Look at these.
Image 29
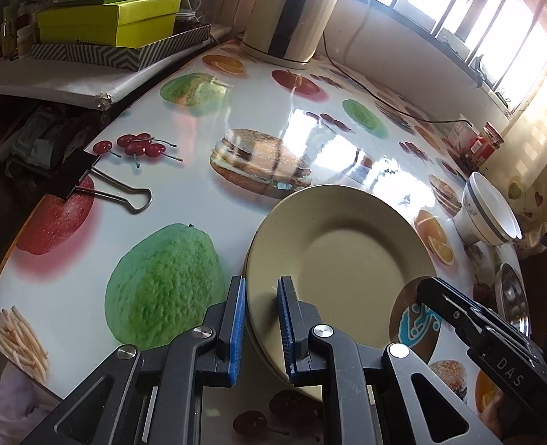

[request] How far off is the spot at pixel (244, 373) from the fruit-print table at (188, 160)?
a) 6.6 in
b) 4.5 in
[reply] a)
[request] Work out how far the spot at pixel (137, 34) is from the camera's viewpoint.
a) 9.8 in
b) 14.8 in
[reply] a)
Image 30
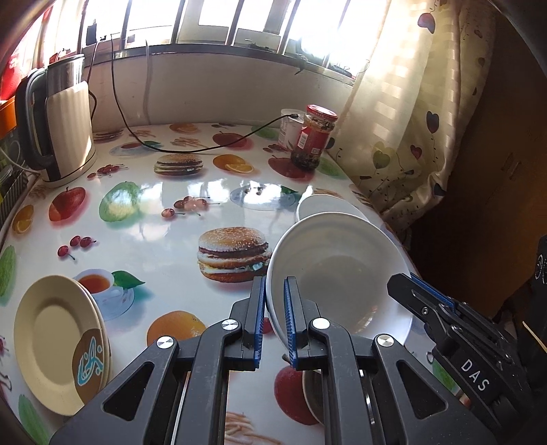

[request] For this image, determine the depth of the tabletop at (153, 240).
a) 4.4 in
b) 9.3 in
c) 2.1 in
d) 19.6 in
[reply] b)
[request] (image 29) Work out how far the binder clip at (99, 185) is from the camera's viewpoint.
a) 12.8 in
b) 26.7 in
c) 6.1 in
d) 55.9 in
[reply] c)
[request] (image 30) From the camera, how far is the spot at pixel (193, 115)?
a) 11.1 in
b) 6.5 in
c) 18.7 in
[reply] c)
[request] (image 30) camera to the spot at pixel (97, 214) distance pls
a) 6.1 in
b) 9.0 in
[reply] b)
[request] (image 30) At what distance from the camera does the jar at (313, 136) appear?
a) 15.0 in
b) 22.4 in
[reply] a)
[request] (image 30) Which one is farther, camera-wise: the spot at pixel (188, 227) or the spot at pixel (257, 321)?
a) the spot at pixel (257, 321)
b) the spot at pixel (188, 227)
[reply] b)
